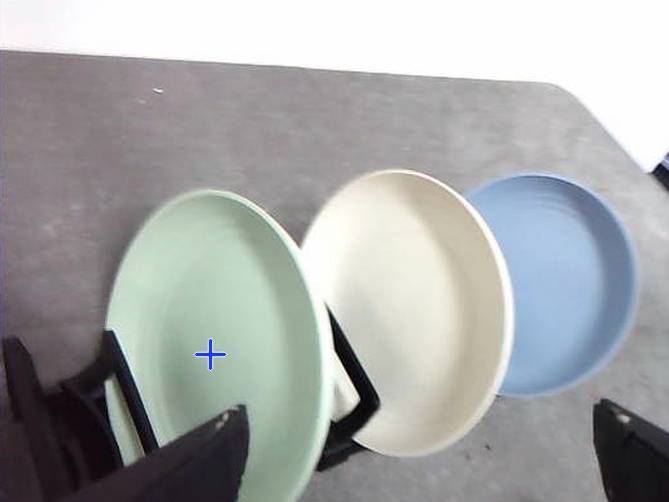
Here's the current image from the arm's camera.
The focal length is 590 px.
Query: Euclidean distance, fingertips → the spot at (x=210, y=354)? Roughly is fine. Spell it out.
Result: twenty-seven centimetres
